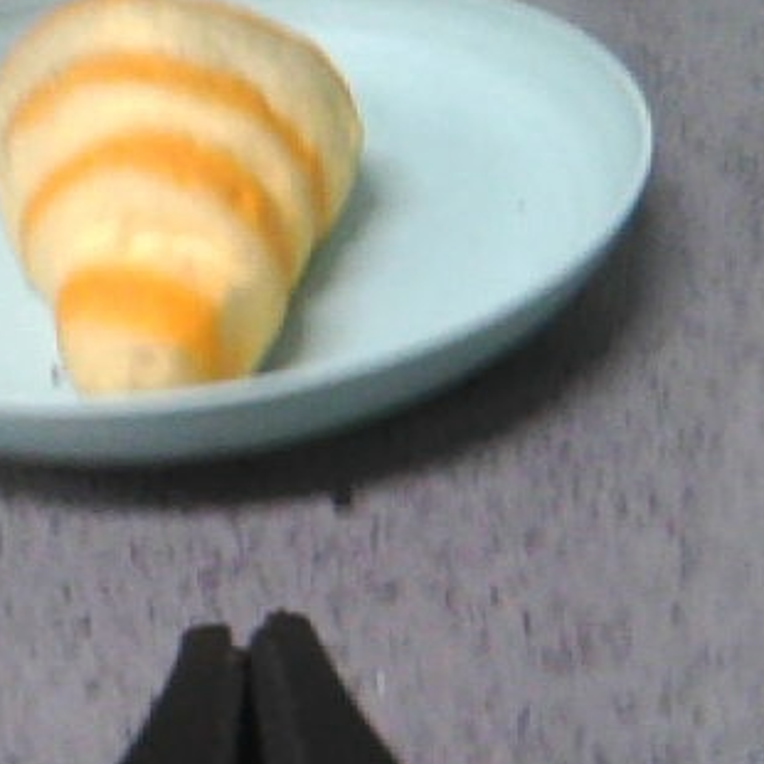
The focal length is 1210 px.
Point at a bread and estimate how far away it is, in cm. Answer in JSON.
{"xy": [171, 139], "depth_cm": 22.8}
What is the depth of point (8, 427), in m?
0.192
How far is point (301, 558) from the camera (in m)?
0.195
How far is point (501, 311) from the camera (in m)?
0.197
